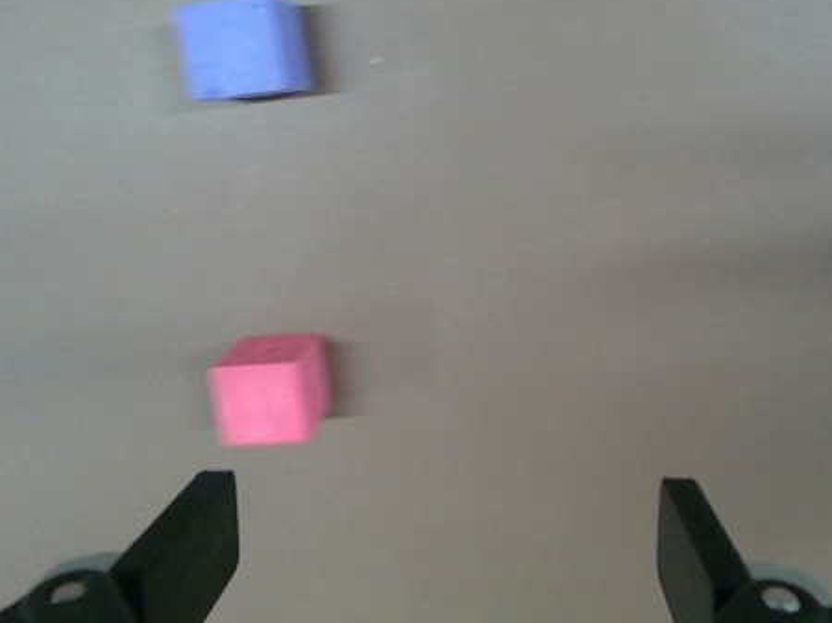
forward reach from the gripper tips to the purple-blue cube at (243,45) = 29.4 cm.
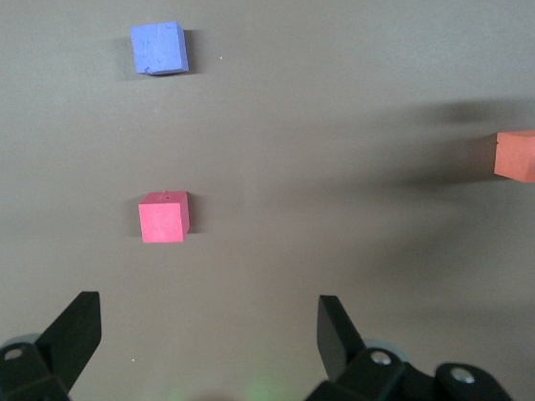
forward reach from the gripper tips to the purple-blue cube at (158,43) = 32.9 cm.
